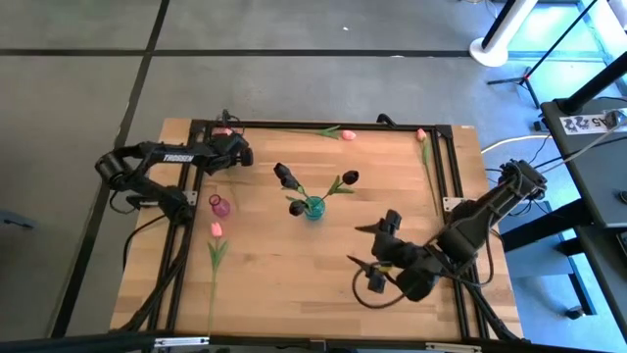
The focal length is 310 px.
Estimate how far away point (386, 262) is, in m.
0.611
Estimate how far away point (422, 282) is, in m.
0.552
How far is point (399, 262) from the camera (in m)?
0.640
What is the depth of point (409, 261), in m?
0.636
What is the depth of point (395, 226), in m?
0.691
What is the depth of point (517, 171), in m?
0.645
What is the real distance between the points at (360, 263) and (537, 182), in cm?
41.9
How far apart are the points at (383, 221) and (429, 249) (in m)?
0.132
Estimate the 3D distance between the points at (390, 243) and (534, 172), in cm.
36.2
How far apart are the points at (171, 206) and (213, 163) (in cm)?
17.8
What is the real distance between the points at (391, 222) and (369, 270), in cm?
11.5
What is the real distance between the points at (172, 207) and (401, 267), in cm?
65.5
